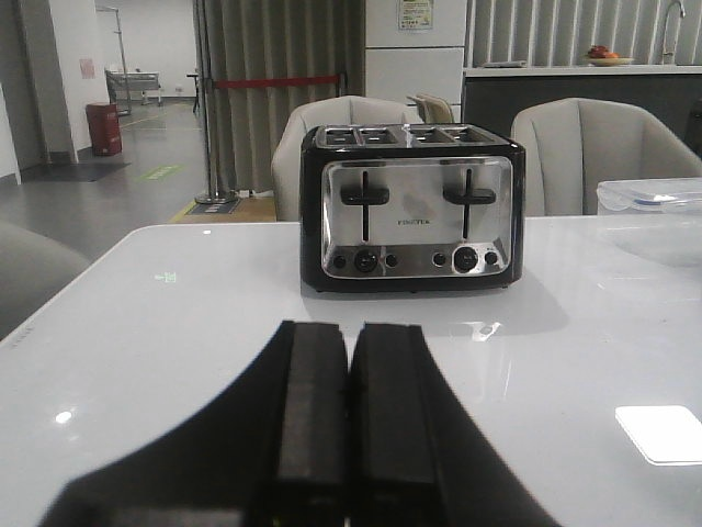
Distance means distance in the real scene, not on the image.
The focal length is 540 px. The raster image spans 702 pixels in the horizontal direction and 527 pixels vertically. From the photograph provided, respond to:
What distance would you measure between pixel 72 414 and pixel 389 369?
16.59 inches

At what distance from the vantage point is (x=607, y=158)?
4.586 ft

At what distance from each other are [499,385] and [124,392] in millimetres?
318

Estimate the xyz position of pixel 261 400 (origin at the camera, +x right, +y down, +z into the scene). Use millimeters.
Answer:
(-14, 25, 84)

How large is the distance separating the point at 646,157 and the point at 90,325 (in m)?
1.33

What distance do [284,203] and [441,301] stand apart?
2.703 ft

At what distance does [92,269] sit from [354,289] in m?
0.37

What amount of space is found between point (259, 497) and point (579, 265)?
28.81 inches

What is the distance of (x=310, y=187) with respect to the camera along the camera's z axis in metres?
0.59

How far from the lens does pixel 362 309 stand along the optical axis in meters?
0.60

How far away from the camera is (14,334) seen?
22.05 inches

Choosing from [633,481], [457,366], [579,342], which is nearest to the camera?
[633,481]

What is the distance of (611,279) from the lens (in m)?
0.67

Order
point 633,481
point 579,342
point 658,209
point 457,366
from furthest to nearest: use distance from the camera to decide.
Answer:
1. point 658,209
2. point 579,342
3. point 457,366
4. point 633,481

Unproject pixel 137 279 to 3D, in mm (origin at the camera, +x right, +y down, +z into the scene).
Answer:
(-275, 52, 694)

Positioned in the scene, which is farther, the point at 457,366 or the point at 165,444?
the point at 457,366

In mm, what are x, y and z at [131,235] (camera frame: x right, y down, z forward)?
(-353, -6, 864)

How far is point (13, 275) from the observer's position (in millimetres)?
659

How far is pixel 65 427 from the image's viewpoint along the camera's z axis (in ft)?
1.36

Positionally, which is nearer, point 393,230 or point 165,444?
point 165,444

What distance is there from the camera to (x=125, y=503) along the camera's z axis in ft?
0.19

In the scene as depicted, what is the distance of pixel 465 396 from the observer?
0.44m

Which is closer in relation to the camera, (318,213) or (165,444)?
(165,444)
